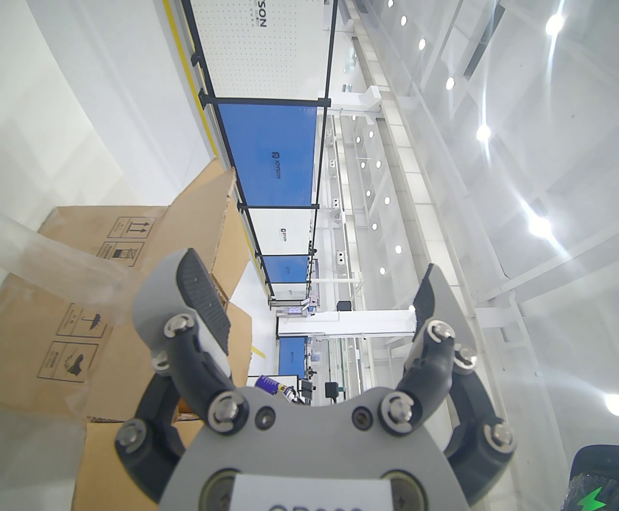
**Question:** Determine whether pixel (80,110) is located at a distance greater than 53 centimetres from the camera.
**Answer:** No

**Question:** Does the gap between the lens and pixel (302,71) exceed 100 centimetres?
**Answer:** Yes

**Question:** How far is the box at (62,328) from me, looking through this camera? Roughly is fine. Say it as you would aloud.
**Answer:** Twenty centimetres

**Question:** How far off is pixel (483,19) from whoever took this picture? Roughly is fine. Say it as you would aloud.
**Answer:** Four hundred thirty-nine centimetres

**Question:** From the camera, how far is pixel (521,450)? Roughly is fine. Say it as you would aloud.
**Answer:** Four hundred twenty-seven centimetres

**Question:** Please compare pixel (551,259) and pixel (97,251) and say which is nearer to the camera.
**Answer:** Pixel (97,251)

**Question:** Pixel (214,90): less than 290 centimetres from camera?
**Answer:** Yes

**Question:** What's the distance between pixel (483,19) and the box at (62,328)? Roughly is fine. Say it as you would aloud.
**Answer:** Seven hundred seventy-three centimetres

